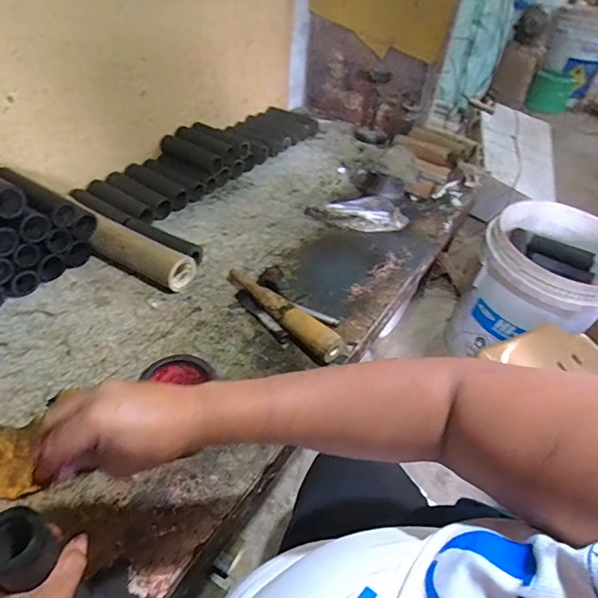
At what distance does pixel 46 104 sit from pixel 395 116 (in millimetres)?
1054

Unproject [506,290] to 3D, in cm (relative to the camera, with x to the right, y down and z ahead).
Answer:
(59.6, -2.4, 124.1)

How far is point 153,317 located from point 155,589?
43.9cm

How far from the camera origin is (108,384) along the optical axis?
34.8 centimetres

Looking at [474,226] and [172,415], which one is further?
[474,226]

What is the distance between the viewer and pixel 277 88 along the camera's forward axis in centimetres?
148.2

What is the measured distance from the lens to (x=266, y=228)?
1053 mm

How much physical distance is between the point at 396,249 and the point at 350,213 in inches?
6.60

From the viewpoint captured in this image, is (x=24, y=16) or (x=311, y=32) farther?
(x=311, y=32)

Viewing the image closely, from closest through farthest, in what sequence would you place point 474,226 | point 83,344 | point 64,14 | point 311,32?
point 83,344 < point 64,14 < point 311,32 < point 474,226

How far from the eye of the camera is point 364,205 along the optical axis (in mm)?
1127

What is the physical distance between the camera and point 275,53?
4.534ft

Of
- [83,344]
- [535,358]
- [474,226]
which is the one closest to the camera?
[83,344]

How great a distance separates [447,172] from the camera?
132.5 cm

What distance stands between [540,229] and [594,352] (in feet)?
1.59

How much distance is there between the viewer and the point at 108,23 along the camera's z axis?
2.978 feet

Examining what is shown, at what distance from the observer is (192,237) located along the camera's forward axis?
1011 millimetres

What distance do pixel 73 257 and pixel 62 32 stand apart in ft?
1.45

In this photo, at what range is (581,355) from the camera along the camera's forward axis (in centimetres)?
106.9

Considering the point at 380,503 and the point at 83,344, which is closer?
the point at 380,503

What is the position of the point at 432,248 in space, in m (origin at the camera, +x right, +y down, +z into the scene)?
(0.339, -0.128, 1.093)

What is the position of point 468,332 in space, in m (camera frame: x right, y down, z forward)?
(0.565, 0.112, 1.443)

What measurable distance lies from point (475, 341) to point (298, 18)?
120.8 cm
